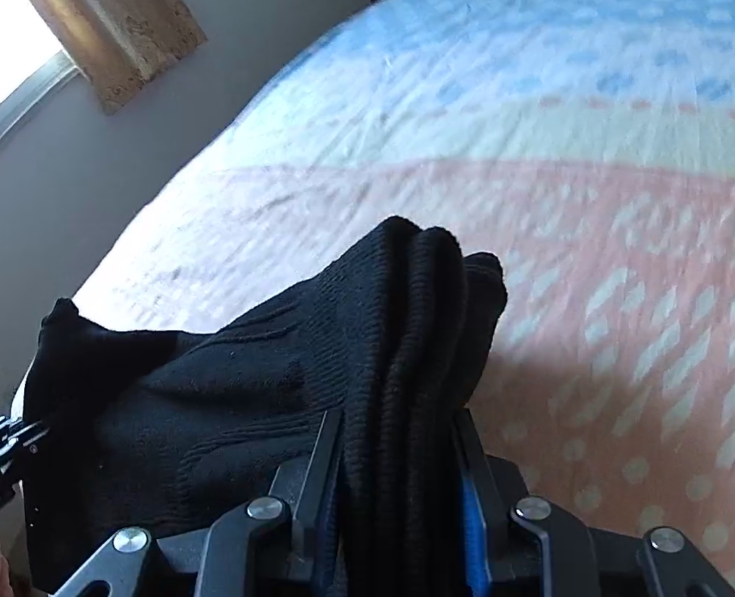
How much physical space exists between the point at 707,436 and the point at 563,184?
0.507 ft

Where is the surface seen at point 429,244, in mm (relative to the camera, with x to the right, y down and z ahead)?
(16, -15, 120)

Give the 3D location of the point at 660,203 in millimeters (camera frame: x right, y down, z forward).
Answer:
(145, -48, 187)

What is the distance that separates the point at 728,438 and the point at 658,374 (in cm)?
3.8

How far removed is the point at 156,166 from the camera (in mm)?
1249

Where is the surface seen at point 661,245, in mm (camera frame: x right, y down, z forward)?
(134, -25, 174)

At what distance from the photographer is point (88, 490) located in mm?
194

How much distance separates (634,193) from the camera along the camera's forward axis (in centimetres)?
19.8

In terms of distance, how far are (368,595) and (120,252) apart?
0.535 meters

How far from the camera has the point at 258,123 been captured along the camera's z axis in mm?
550

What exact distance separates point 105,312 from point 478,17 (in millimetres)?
551

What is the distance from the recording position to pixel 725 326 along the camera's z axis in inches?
5.41

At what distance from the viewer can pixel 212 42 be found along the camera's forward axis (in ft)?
4.143

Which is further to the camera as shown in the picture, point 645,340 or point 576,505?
point 645,340

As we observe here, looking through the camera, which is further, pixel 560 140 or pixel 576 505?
pixel 560 140

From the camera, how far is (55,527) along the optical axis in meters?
0.181

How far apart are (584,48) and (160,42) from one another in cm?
118.2

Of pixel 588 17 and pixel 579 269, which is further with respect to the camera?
pixel 588 17

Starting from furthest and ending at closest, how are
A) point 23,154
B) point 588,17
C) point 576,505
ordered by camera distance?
point 23,154 > point 588,17 > point 576,505

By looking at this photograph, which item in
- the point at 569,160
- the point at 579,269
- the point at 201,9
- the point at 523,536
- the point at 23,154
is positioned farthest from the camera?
the point at 201,9

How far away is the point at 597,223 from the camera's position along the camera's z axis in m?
0.200

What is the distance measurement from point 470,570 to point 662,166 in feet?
0.741

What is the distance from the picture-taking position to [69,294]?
1139mm
